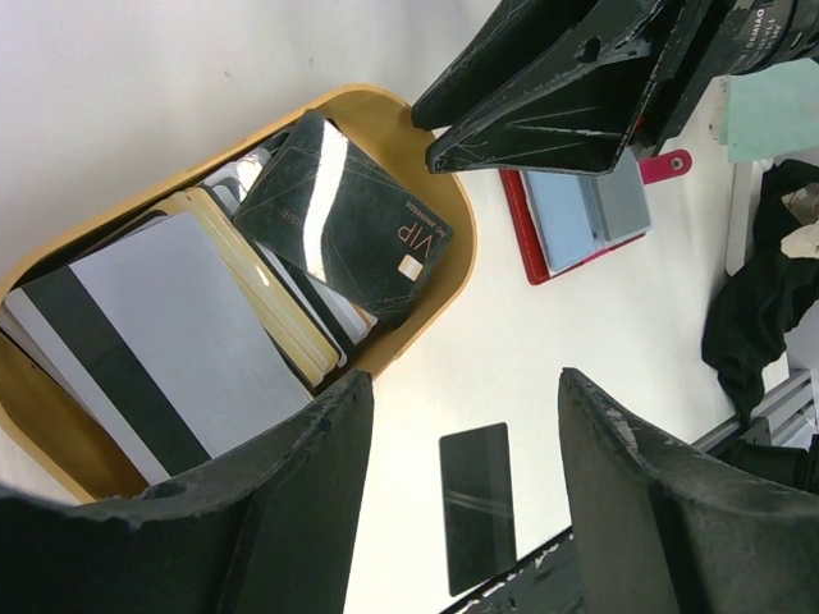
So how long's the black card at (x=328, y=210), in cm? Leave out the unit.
8
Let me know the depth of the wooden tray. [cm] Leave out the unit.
16
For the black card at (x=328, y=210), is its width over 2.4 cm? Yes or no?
Yes
